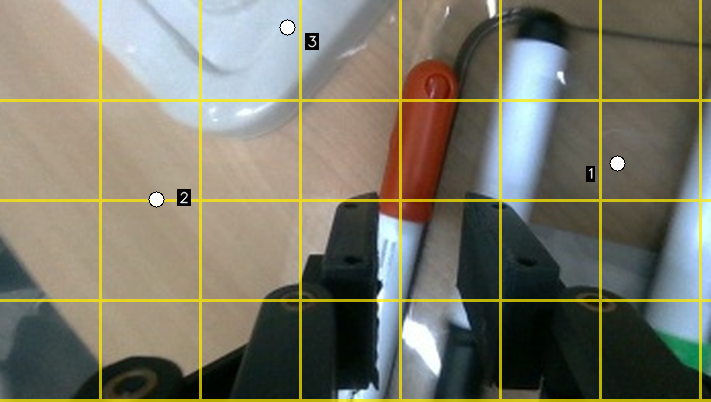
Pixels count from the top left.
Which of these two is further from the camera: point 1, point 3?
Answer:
Looks like point 3.
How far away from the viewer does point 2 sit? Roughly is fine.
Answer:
185 millimetres, roughly.
